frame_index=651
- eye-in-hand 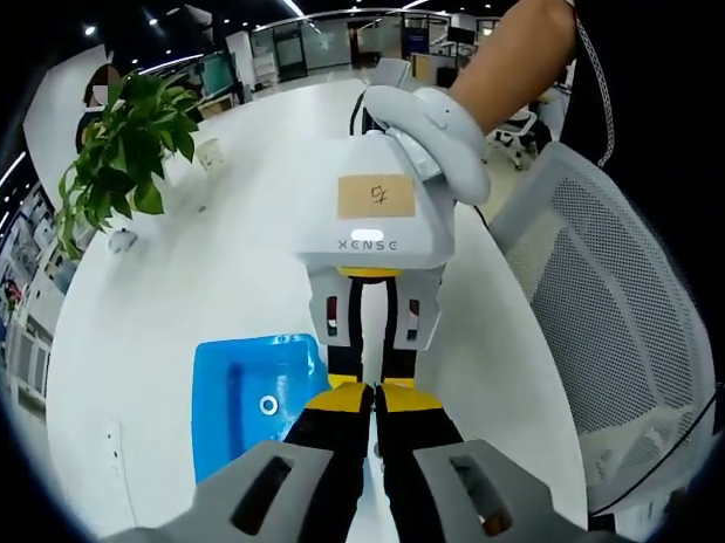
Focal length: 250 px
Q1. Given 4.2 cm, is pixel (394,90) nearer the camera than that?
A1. nope

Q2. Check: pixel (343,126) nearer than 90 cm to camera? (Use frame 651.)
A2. yep

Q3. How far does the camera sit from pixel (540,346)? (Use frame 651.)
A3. 20.6 cm

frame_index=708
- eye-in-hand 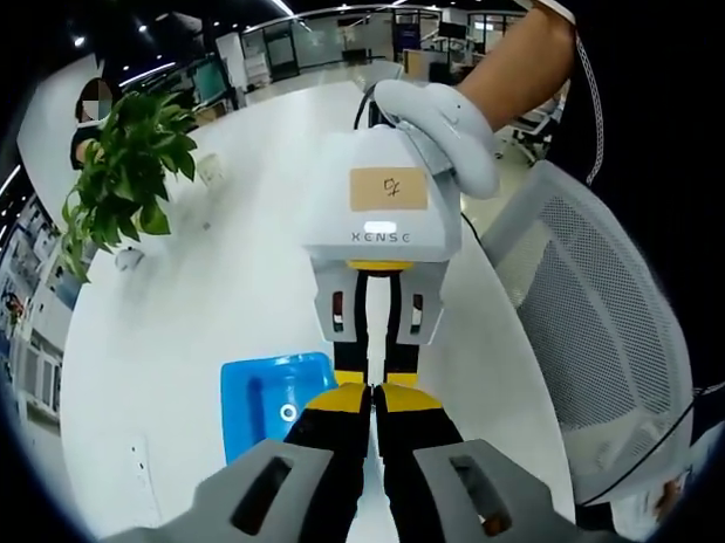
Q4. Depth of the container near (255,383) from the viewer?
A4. 25.1 cm

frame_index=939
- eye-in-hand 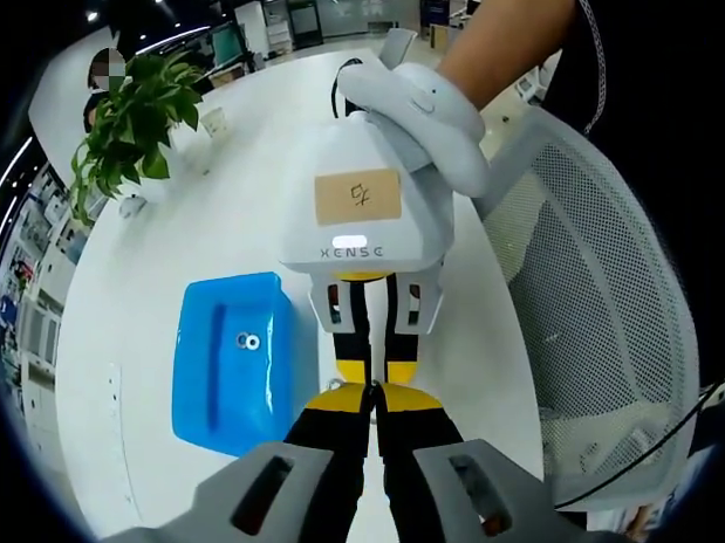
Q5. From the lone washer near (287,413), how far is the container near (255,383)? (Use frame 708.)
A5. 5.3 cm

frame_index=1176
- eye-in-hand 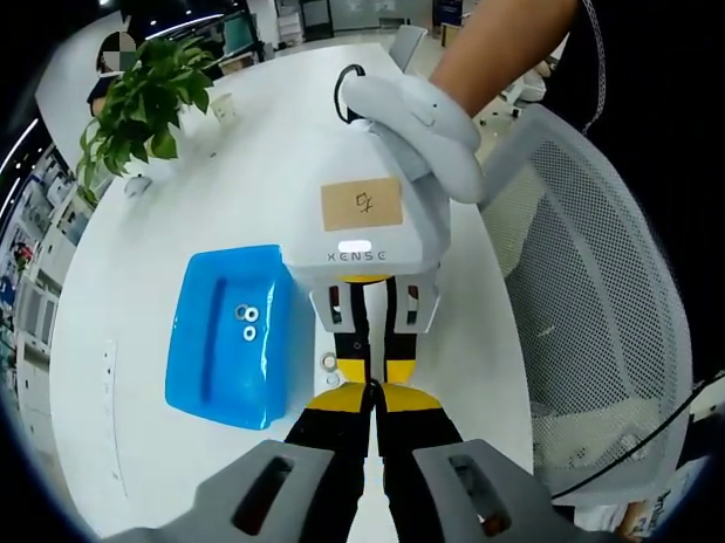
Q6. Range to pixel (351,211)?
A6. 7.3 cm

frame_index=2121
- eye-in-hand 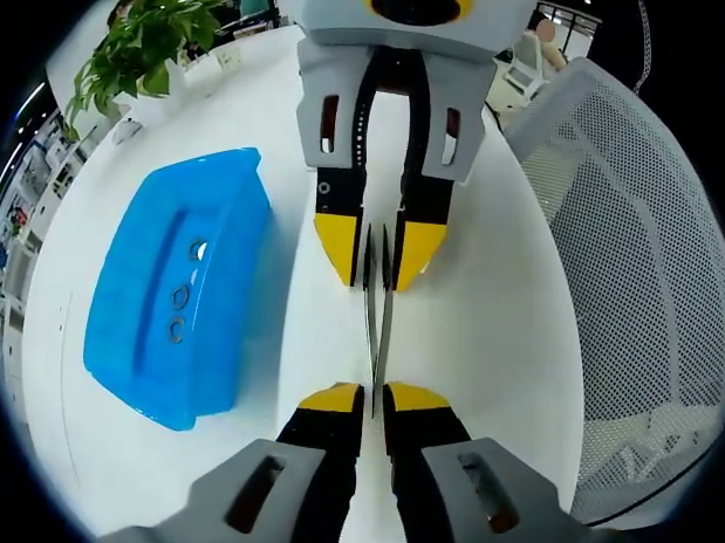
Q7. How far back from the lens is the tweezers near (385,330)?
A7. 13.8 cm

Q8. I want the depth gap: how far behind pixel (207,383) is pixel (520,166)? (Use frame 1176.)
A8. 4.0 cm

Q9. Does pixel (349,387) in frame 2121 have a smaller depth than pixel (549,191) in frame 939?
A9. yep

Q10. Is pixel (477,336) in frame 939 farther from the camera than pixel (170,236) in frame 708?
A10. nope

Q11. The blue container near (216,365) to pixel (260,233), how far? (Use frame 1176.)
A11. 17.6 cm

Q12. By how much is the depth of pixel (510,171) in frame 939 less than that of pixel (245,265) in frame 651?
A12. 6.0 cm

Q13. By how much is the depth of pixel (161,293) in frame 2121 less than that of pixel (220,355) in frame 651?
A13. 5.1 cm

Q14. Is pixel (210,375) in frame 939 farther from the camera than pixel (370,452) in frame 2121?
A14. yep

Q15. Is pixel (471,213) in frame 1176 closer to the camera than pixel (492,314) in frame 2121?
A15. nope

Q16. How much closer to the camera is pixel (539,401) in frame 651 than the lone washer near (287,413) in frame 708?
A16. 5.9 cm

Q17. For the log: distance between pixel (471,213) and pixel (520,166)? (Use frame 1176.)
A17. 9.7 cm

